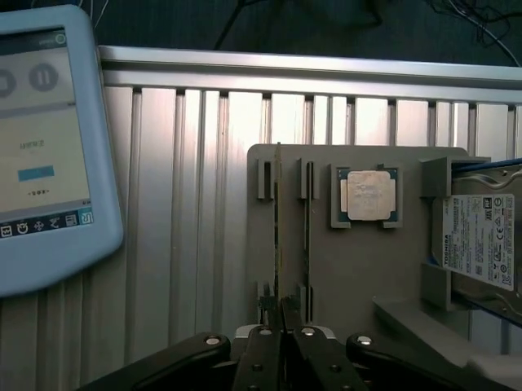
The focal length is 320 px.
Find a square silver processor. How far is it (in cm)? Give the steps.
Location: (369, 191)
Endpoints: (341, 195), (395, 195)
Size in pixels = 395 - 341 = 54 px
Physical size ≈ 4.8 cm
Depth = focal length * physical size / size in pixels = 320 * 4.8 / 54 = 28.4 cm
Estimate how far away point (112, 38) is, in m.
1.114
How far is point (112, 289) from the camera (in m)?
0.290
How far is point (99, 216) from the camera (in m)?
0.256
